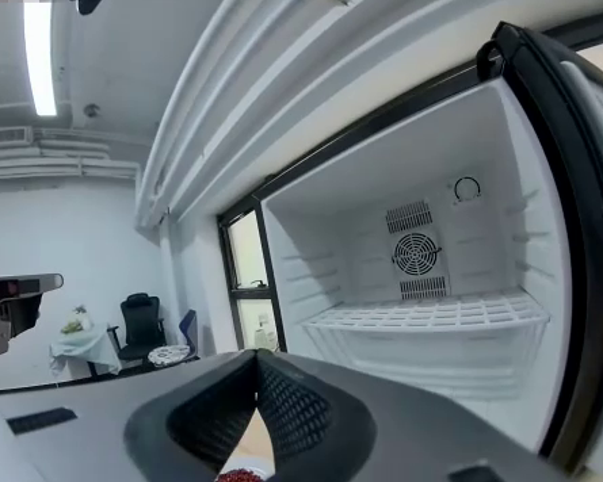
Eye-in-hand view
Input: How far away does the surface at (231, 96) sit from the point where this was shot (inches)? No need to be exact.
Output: 36 inches
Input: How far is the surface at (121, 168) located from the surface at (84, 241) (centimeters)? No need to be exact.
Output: 103 centimeters
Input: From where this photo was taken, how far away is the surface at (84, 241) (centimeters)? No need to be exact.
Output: 159 centimeters
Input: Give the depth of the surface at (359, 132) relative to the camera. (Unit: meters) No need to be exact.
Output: 0.24 meters
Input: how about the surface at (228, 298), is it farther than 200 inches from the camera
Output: no
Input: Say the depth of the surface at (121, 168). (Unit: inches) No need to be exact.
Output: 74 inches
